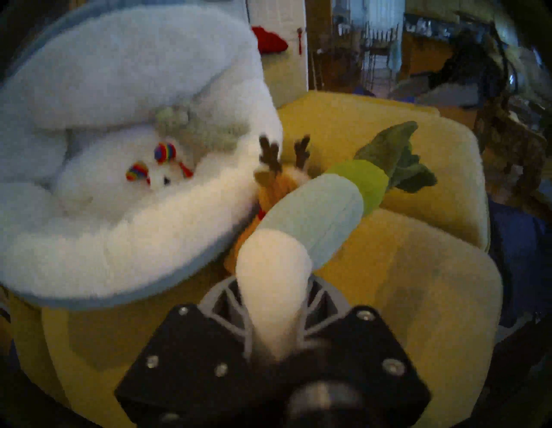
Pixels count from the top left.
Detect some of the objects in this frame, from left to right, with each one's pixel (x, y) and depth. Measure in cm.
- white plush toy: [95, 183]; 31.1 cm
- green plush toy: [179, 122]; 29.2 cm
- red cloth: [268, 42]; 71.8 cm
- reindeer plush toy: [274, 181]; 22.6 cm
- white door: [286, 73]; 78.5 cm
- wooden chair: [379, 43]; 241.8 cm
- yellow armchair: [420, 259]; 26.7 cm

